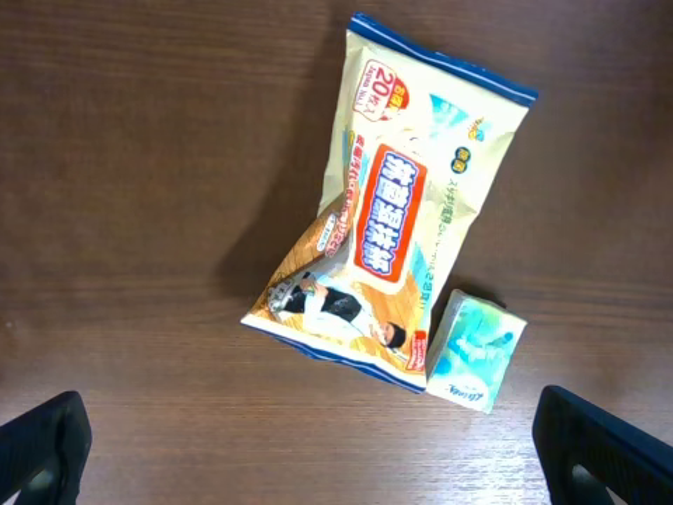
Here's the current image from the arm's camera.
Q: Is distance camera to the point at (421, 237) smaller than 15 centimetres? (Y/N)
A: N
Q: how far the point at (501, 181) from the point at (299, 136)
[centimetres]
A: Around 15 centimetres
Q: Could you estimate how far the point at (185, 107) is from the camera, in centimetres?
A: Around 31 centimetres
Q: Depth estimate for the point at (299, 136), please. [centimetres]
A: Around 32 centimetres
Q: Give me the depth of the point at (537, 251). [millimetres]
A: Around 352 millimetres
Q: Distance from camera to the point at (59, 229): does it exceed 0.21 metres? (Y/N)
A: Y
